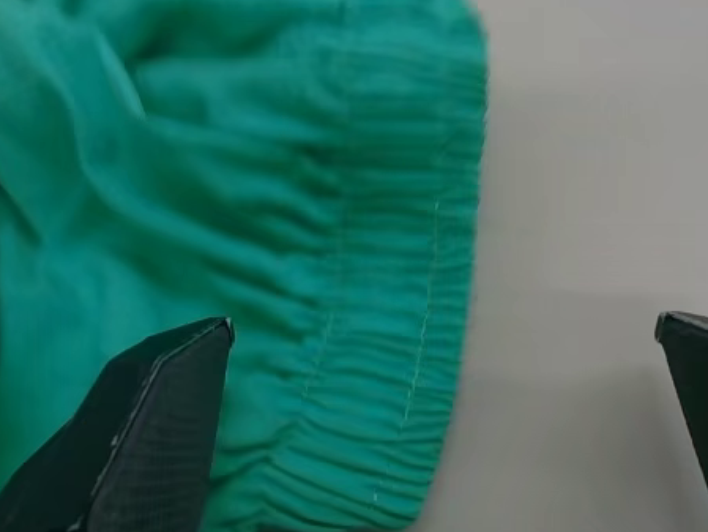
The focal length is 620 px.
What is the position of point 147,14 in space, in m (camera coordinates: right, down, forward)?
(-0.038, -0.046, 0.117)

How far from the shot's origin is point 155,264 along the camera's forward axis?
0.362ft

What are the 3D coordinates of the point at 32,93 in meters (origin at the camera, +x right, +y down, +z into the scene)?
(-0.054, -0.029, 0.107)

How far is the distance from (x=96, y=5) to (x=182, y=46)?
0.056 ft

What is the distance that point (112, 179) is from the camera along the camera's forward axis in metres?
0.110

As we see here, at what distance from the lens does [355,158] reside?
0.362 feet

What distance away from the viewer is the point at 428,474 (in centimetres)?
11.2

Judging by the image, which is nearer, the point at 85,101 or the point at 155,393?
the point at 155,393

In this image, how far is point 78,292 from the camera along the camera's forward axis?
0.106m

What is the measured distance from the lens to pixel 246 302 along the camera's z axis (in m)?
0.109

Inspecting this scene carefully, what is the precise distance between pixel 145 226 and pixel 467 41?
0.066 metres

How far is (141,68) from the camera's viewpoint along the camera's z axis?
0.116 meters

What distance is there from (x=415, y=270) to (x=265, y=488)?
0.145ft

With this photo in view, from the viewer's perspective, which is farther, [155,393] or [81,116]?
[81,116]

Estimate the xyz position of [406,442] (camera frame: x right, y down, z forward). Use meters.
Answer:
(0.010, 0.033, 0.113)

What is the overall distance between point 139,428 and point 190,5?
8.3 cm

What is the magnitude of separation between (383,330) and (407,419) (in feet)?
0.062

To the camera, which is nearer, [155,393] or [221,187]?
[155,393]

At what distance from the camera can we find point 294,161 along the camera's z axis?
111 millimetres

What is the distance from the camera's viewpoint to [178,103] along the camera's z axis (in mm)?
113

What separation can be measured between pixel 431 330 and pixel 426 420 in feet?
0.061
